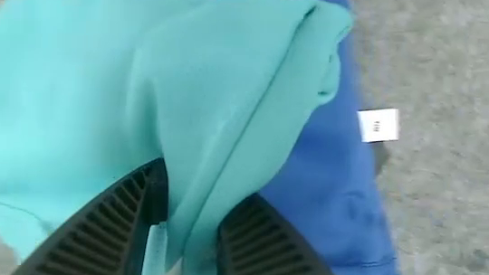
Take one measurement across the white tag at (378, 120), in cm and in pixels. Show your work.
Real size ≈ 1.8 cm
Edges: (378, 109), (380, 141)
Apparent size = √((380 − 378)² + (141 − 109)²) = 32 px
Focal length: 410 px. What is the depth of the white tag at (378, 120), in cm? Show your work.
Distance from the camera = focal length × real size / apparent size = 410 × 1.8 / 32 = 23.1 cm
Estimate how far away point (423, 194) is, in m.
0.235
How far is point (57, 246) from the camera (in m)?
0.090
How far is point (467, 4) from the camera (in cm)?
23.9
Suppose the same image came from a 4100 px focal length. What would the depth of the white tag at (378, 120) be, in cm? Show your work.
Distance from the camera = focal length × real size / apparent size = 4100 × 1.8 / 32 = 230.6 cm
